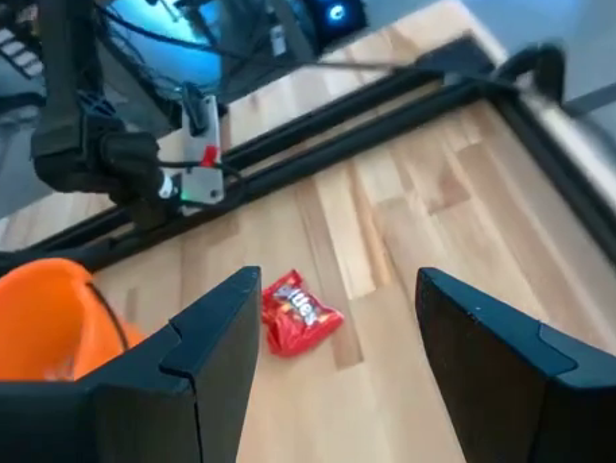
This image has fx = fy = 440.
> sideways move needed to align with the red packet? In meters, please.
Left 0.016 metres.
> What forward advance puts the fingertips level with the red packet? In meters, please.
0.200 metres.
